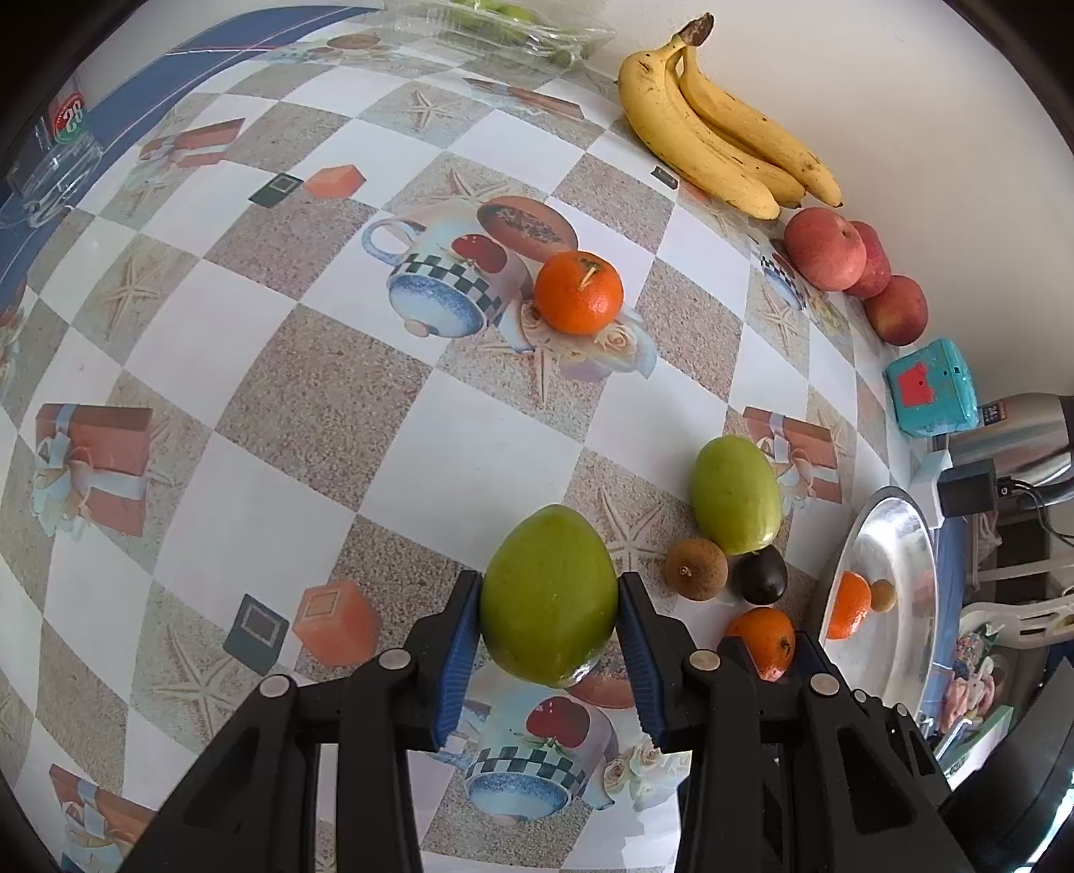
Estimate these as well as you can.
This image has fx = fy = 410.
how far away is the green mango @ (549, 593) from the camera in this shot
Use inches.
About 4.0 inches.
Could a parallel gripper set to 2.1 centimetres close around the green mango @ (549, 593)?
No
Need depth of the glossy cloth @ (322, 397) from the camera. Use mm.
It's about 133 millimetres away.
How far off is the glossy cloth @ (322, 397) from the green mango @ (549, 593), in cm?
It comes to 10.6 centimetres.
